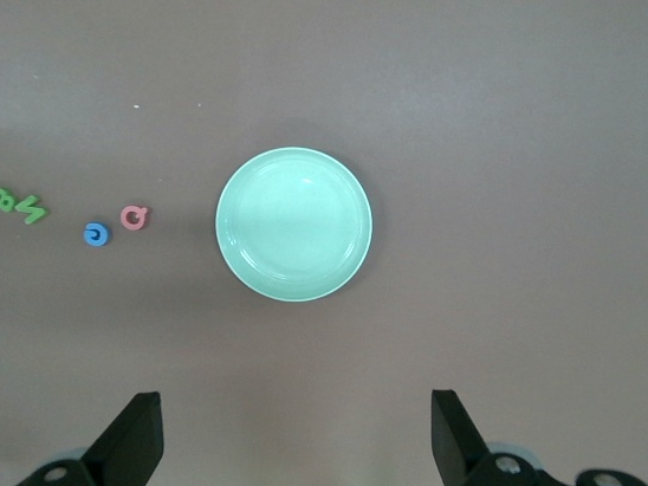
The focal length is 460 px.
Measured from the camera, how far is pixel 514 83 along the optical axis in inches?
21.99

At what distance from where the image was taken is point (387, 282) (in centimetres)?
61.4

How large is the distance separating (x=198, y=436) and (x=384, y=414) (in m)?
0.272

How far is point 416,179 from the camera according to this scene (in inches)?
23.09

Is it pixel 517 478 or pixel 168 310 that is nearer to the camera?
pixel 517 478

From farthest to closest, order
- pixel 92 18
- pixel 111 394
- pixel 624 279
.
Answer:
pixel 111 394
pixel 624 279
pixel 92 18

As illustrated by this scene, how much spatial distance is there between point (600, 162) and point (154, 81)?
1.888 ft

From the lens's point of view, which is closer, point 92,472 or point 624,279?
point 92,472

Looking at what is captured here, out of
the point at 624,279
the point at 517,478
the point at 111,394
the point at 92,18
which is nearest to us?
the point at 517,478

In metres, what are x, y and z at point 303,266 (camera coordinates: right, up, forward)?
(-0.027, -0.031, 0.610)

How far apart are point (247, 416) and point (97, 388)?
21.9 centimetres

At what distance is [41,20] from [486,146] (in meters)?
0.580

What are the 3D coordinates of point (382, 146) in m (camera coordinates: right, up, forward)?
(0.074, 0.124, 0.580)

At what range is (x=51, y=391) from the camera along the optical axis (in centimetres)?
66.2

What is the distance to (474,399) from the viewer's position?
64.2 cm

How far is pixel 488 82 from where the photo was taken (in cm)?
56.0

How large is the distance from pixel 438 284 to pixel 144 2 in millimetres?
516

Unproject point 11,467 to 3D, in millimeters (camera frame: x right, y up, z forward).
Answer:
(-466, -335, 687)

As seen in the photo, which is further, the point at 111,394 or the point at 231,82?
the point at 111,394

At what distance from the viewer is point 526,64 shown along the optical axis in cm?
55.4

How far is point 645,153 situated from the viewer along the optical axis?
0.570 meters

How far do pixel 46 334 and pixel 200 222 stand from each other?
278 millimetres

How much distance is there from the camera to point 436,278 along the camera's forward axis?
611 millimetres
